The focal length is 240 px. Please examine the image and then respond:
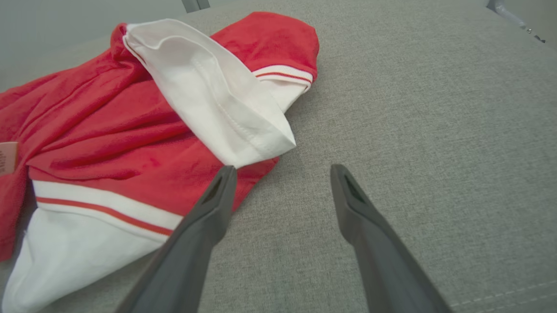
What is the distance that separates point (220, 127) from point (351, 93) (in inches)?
4.60

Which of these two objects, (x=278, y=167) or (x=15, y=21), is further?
(x=15, y=21)

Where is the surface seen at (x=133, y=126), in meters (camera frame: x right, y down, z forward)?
(-0.100, -0.020, 0.160)

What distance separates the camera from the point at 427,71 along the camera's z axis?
0.658 ft

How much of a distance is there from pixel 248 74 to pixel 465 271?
0.538 ft

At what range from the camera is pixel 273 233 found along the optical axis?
5.78 inches

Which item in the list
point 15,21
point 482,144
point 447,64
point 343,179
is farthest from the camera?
point 15,21

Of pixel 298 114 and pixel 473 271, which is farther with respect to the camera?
pixel 298 114

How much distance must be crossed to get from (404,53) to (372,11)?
3.69 inches

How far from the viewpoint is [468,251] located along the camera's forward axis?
0.129 m

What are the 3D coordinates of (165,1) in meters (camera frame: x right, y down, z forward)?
(-0.308, -0.423, 0.621)

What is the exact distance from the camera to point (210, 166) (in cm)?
14.0

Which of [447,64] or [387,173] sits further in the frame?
[447,64]

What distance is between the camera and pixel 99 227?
0.126 m

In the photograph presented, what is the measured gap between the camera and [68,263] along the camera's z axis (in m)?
0.123

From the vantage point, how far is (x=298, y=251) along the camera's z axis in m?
0.141

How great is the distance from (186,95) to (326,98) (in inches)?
4.29

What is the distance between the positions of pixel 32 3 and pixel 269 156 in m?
0.871

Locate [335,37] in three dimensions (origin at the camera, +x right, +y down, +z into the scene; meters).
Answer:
(0.060, -0.125, 0.247)

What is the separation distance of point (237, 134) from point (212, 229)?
0.209 ft

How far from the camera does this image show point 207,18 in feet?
1.092

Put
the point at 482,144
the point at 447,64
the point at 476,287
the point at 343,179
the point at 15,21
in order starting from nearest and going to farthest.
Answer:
the point at 343,179 → the point at 476,287 → the point at 482,144 → the point at 447,64 → the point at 15,21

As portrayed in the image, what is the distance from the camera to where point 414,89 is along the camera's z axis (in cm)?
19.1
